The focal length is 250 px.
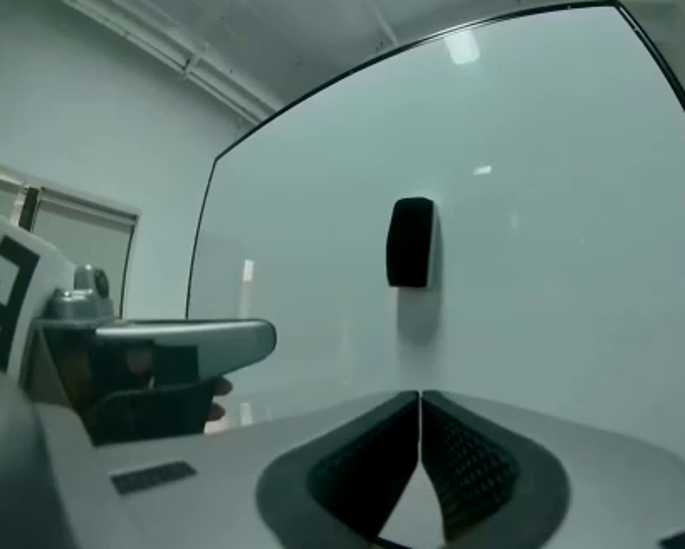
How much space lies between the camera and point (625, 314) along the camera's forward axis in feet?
0.49

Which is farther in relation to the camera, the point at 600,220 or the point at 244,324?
the point at 600,220

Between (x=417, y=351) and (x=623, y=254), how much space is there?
0.26 metres

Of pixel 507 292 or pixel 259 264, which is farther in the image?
pixel 259 264

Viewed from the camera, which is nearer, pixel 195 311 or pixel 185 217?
pixel 195 311

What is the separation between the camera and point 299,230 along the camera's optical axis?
1.560ft

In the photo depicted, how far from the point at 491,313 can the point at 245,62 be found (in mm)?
2855

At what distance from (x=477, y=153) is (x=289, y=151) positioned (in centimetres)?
42.5

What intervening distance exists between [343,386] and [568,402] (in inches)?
11.39

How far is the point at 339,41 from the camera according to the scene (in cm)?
189.2

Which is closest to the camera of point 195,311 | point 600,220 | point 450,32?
point 600,220

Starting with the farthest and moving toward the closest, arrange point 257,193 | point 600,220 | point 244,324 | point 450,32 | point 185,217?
point 185,217 → point 257,193 → point 450,32 → point 600,220 → point 244,324

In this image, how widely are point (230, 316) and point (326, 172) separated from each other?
1.270 ft

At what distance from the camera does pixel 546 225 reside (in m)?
0.21

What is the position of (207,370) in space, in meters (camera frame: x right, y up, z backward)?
(-0.072, -0.049, -0.128)

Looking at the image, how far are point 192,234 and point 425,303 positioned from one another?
2089 mm

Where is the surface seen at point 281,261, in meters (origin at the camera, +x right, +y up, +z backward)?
(-0.117, 0.025, -0.496)

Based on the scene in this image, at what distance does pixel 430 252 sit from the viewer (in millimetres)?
280

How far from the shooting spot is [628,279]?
150mm

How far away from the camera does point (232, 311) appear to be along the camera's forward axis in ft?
1.94

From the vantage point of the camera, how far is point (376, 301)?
13.50 inches

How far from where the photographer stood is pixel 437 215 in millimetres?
304

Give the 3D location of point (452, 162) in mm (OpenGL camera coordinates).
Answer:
(142, 155, -301)
